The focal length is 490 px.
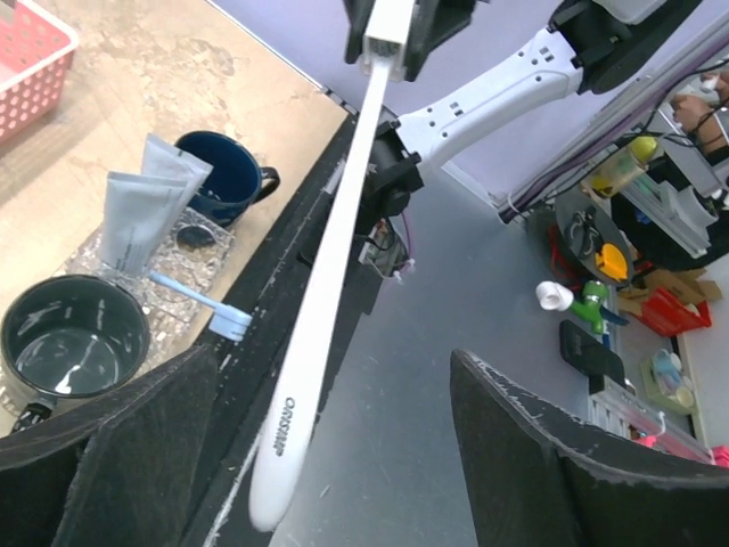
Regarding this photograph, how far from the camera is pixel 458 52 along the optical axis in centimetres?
75.1

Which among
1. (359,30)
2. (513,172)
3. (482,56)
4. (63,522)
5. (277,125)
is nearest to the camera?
(63,522)

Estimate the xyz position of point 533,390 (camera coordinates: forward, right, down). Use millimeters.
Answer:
(691, 237, 164)

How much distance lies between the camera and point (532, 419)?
0.09 metres

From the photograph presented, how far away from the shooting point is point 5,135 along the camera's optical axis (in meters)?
0.44

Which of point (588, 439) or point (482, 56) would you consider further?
point (482, 56)

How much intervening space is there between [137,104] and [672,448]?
936 millimetres

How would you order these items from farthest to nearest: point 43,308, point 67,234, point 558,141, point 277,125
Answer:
1. point 558,141
2. point 277,125
3. point 67,234
4. point 43,308

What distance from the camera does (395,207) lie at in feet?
1.82

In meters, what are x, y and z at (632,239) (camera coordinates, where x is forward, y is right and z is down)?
(1.393, 0.756, -0.094)

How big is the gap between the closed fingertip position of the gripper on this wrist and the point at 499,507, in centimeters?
6.6

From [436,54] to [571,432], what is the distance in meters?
0.77

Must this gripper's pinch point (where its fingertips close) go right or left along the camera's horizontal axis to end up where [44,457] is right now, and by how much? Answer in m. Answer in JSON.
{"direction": "left", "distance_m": 0.035}

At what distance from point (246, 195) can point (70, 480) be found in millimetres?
464

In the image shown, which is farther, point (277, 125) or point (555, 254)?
point (555, 254)

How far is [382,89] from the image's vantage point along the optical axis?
173 millimetres

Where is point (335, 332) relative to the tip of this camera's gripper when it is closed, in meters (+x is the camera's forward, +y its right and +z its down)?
(0.406, -0.023, 0.041)

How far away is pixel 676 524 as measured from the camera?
4.9 cm

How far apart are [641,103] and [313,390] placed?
73.2 centimetres

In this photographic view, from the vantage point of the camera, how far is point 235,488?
414mm

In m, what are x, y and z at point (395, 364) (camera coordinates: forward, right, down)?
(0.578, 0.036, 0.106)

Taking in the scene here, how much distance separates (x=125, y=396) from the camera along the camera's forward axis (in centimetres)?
10.0

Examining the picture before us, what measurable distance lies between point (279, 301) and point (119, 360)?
0.603 feet

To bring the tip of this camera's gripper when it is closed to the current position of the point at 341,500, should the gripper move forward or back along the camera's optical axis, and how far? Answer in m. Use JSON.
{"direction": "forward", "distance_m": 0.311}

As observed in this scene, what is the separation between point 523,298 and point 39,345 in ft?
2.16

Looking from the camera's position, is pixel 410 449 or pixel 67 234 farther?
pixel 410 449

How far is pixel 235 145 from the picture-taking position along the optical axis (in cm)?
49.8
